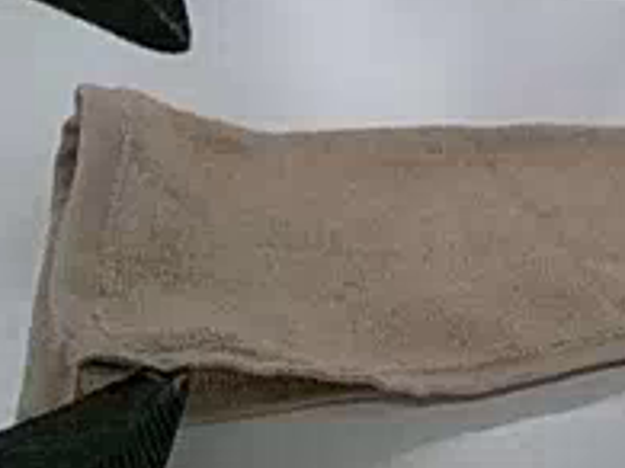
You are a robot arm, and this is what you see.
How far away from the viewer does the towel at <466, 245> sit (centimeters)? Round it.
It's 30cm away.
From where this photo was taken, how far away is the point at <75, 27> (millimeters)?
It's 451mm away.
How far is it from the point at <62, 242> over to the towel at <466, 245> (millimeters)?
Estimated: 157mm.
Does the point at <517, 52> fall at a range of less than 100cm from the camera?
yes
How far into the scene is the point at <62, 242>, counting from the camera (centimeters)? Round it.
Depth: 27cm.
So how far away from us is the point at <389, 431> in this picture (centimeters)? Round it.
I'd estimate 22cm.
